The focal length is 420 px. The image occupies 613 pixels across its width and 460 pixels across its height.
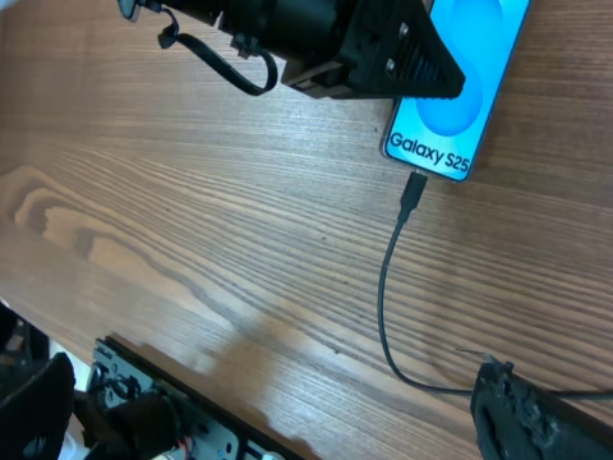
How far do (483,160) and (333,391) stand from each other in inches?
8.84

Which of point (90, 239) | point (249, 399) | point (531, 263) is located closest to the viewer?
point (531, 263)

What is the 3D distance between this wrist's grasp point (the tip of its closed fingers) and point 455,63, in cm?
24.1

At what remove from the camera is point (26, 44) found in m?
0.625

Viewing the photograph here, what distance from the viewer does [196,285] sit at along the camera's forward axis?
443 millimetres

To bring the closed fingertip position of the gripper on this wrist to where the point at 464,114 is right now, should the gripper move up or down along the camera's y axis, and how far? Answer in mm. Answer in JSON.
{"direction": "up", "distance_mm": 112}

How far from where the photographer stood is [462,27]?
279 mm

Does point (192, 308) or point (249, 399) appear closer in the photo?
point (249, 399)

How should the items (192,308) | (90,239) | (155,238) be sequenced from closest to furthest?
1. (192,308)
2. (155,238)
3. (90,239)

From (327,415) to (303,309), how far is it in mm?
95

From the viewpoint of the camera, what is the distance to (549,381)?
11.35 inches

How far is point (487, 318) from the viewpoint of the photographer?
12.06 inches

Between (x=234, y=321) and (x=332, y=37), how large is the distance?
0.291m

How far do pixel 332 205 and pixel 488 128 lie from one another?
0.133 m

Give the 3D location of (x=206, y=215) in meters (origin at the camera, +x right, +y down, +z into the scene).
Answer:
(-0.108, -0.016, 0.436)

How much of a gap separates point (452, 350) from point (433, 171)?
13.4 cm

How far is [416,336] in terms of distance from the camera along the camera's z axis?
1.083 feet

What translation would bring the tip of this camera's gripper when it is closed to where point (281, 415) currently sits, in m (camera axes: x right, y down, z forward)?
(-0.016, 0.141, 0.296)

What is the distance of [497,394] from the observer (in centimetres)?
8.9

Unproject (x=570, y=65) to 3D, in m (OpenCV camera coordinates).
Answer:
(0.172, -0.108, 0.283)

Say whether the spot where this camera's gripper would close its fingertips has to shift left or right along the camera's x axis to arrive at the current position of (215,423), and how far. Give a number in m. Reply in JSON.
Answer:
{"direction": "left", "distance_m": 0.081}

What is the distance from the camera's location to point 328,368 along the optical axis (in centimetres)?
36.7

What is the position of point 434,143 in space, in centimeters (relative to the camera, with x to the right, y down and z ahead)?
(8.7, -5.9, 29.0)

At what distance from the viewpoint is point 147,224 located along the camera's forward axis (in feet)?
1.580

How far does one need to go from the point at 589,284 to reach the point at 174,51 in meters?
0.449

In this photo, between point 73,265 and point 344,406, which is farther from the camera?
point 73,265

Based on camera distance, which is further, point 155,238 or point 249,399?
point 155,238
